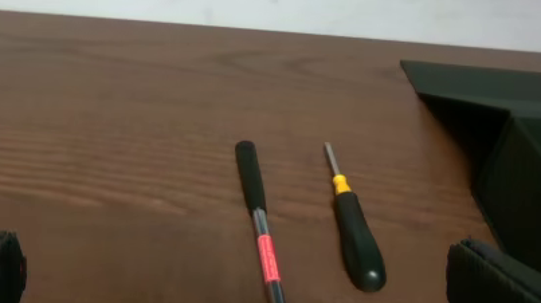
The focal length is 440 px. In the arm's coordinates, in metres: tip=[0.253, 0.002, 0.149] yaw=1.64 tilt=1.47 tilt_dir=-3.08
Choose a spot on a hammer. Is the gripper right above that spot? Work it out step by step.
Hammer: at (262, 246)
Going straight down, the gripper lands: below the image
Error right in the image ≈ 0.026 m
Error up in the image ≈ 0.130 m
Image right, in the arm's axes = (cos(yaw), sin(yaw)) = (cos(1.64), sin(1.64)) = (-0.069, 0.998)
Image up, in the arm's axes = (-sin(yaw), cos(yaw)) = (-0.998, -0.069)
Move = error right × image right + error up × image up = 0.026 × (-0.069, 0.998) + 0.130 × (-0.998, -0.069) = (-0.132, 0.017) m
Target = tip + move = (0.253, 0.002) + (-0.132, 0.017) = (0.121, 0.019) m
Distance to move = √((-0.132)² + 0.017²) = 0.133 m
Lined up (within 0.02 m)? 0.133 ≥ 0.02, so no
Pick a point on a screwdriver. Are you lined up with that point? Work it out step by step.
Screwdriver: at (353, 232)
Going straight down, the gripper lands: below the image
Error right in the image ≈ 0.089 m
Error up in the image ≈ 0.141 m
Image right, in the arm's axes = (cos(yaw), sin(yaw)) = (cos(1.64), sin(1.64)) = (-0.069, 0.998)
Image up, in the arm's axes = (-sin(yaw), cos(yaw)) = (-0.998, -0.069)
Move = error right × image right + error up × image up = 0.089 × (-0.069, 0.998) + 0.141 × (-0.998, -0.069) = (-0.147, 0.079) m
Target = tip + move = (0.253, 0.002) + (-0.147, 0.079) = (0.106, 0.081) m
Distance to move = √((-0.147)² + 0.079²) = 0.167 m
Lined up (within 0.02 m)? 0.167 ≥ 0.02, so no
